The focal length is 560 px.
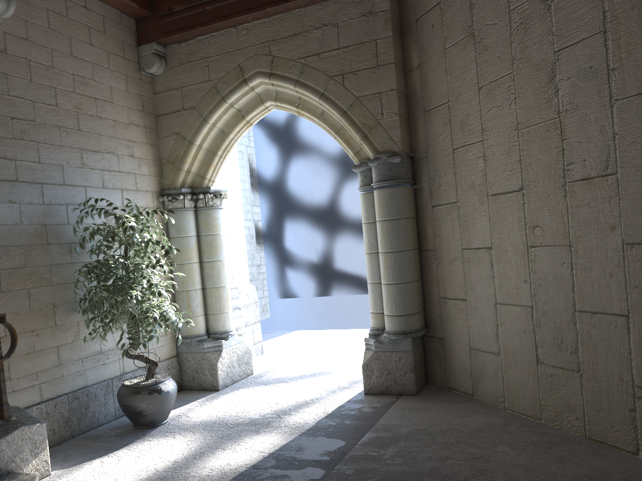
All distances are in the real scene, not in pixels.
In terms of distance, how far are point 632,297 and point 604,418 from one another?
661 mm

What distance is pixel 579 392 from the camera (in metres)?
2.95

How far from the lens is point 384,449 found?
9.99 ft

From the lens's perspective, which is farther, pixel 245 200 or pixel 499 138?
pixel 245 200

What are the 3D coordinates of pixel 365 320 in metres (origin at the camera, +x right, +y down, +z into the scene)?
(0.86, 1.04, 10.64)

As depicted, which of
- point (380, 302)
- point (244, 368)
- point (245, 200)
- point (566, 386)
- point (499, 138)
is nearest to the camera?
point (566, 386)

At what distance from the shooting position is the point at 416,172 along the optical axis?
13.8ft

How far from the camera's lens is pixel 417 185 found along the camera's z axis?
4.21 meters

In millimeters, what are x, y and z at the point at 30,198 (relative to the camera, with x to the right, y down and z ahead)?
(-1874, -440, 3582)

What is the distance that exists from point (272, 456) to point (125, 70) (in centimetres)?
325

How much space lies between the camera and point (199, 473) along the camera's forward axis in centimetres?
294

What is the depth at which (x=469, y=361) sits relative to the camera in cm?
381

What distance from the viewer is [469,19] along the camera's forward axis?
3.48m

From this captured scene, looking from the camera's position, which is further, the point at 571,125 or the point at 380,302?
the point at 380,302

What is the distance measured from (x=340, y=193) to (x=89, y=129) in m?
2.83

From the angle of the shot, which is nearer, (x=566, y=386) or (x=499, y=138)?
(x=566, y=386)

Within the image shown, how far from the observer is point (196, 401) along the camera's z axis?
4.42 m

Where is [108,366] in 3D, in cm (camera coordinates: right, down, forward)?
(-157, 74, 409)

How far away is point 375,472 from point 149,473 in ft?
4.02

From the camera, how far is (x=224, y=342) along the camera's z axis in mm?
4785

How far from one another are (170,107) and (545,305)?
11.1 ft

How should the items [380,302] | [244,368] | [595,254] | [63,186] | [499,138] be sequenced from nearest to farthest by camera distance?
[595,254]
[499,138]
[63,186]
[380,302]
[244,368]

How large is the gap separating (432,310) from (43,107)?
121 inches
